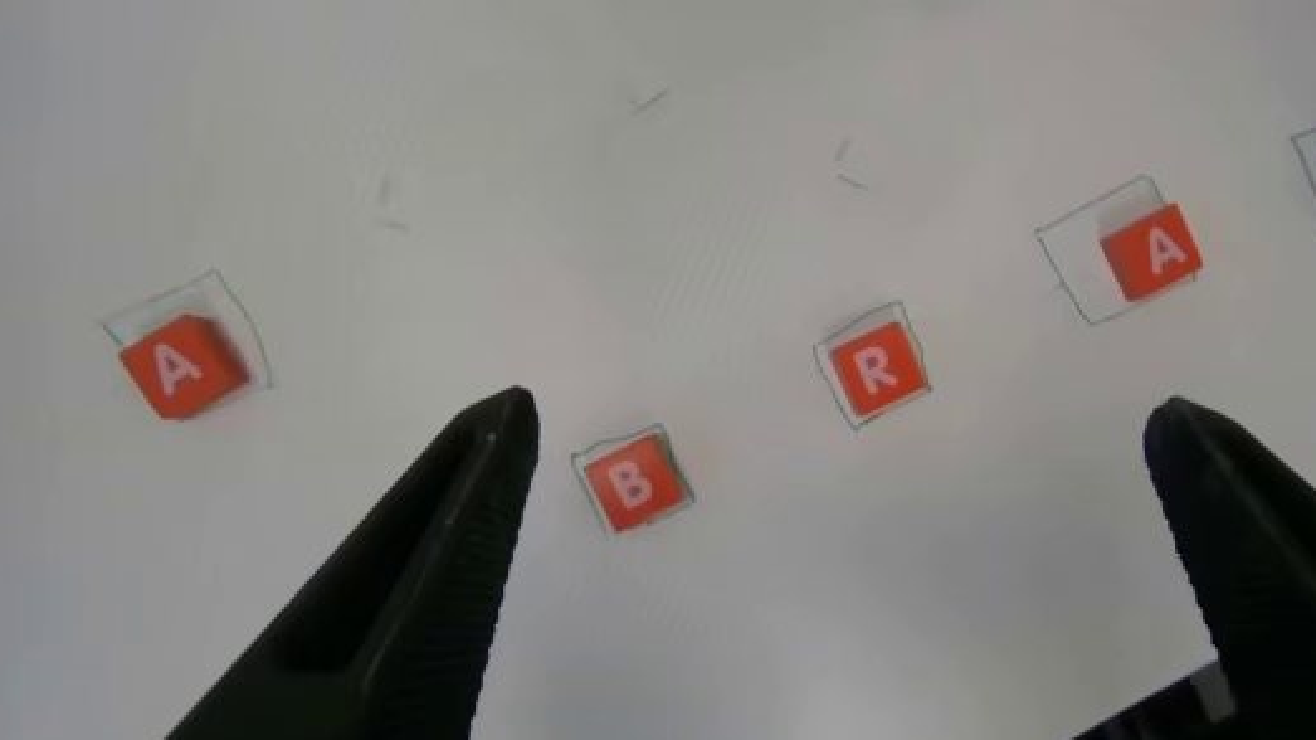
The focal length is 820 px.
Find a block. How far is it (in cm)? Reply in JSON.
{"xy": [179, 363], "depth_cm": 30.5}
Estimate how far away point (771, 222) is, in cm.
33.2
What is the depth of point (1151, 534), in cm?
35.2
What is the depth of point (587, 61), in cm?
32.4
